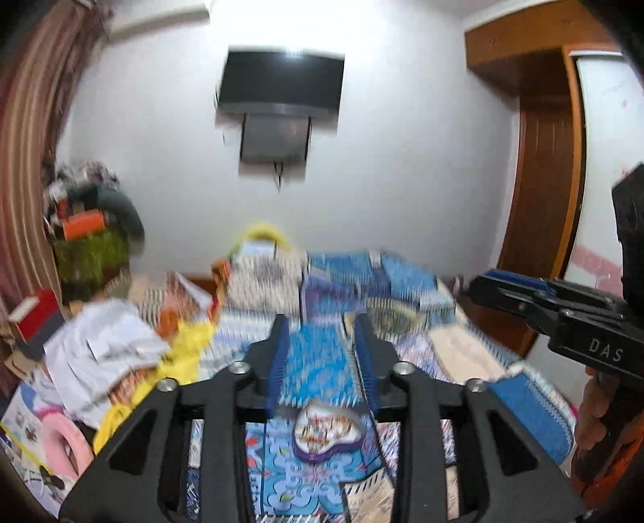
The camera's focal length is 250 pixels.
(1) How far does the camera sit from the point at (235, 256), in m? Round it. Just the number.
Solution: 0.7
(2) What's the depth of the point at (145, 166) in this frame, in m? Round it. Just the number.
Solution: 1.2
(3) At which pixel can you see a television, and how far away, in m?
Solution: (281, 84), 1.2 metres
